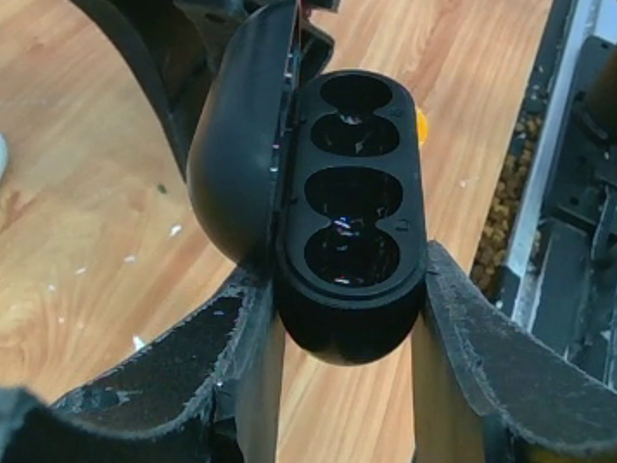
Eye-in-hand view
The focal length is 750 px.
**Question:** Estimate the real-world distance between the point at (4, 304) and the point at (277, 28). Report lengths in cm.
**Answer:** 22.9 centimetres.

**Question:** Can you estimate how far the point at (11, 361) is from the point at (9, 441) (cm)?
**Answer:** 28.6 centimetres.

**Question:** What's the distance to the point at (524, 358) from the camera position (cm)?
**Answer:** 9.0 centimetres.

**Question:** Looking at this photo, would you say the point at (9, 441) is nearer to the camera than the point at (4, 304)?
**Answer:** Yes.

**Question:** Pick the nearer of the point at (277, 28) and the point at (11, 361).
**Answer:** The point at (277, 28).

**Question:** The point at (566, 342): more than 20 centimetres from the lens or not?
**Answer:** Yes.

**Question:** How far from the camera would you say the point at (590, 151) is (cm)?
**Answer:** 45.2 centimetres.

